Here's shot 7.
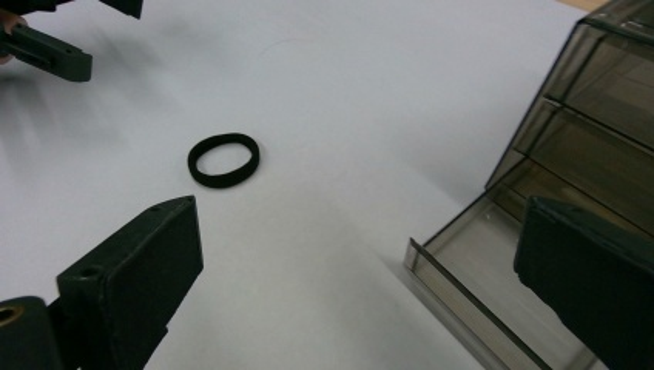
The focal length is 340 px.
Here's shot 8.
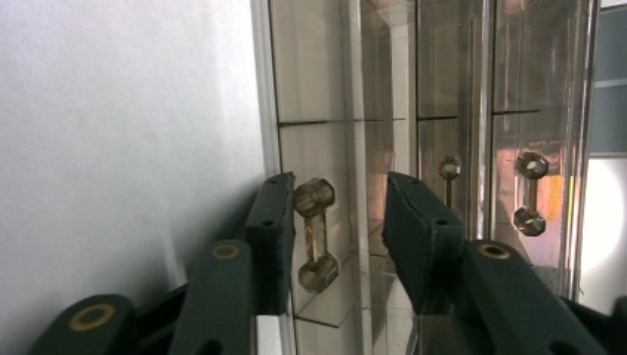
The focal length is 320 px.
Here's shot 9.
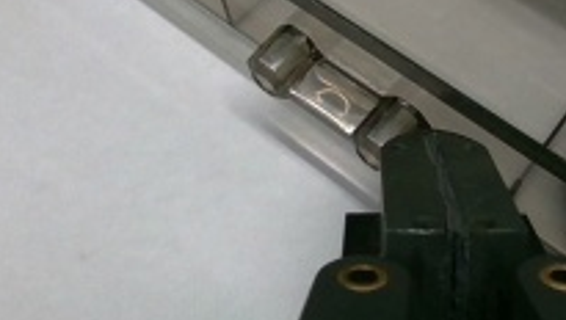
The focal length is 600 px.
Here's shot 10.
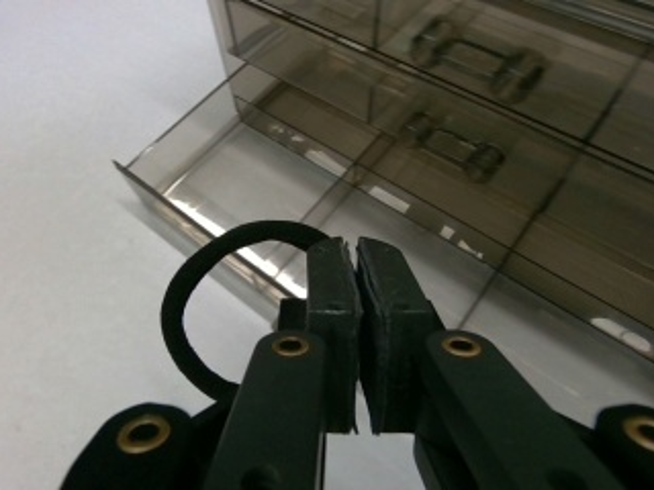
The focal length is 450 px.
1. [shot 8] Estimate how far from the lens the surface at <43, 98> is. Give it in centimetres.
about 5 cm
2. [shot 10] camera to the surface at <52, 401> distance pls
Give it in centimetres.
about 16 cm
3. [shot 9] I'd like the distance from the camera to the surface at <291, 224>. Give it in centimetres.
about 12 cm
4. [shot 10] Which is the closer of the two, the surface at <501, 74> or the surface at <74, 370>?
the surface at <501, 74>
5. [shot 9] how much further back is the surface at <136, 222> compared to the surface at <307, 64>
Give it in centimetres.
about 2 cm
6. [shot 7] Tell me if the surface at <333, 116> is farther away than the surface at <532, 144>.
yes
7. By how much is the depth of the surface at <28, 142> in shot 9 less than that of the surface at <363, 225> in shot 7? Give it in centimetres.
6 cm
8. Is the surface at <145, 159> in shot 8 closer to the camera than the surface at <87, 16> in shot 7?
yes
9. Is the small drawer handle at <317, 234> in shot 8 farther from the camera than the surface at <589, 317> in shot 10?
no
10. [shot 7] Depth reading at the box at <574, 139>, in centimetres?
about 14 cm
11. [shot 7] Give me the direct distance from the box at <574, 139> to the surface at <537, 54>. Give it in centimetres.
about 18 cm
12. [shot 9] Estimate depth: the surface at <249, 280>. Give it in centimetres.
about 11 cm
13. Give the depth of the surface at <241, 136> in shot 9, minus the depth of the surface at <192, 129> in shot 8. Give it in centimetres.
5 cm
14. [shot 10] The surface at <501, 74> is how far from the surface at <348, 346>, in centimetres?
about 9 cm
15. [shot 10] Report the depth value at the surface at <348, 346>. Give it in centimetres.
about 7 cm
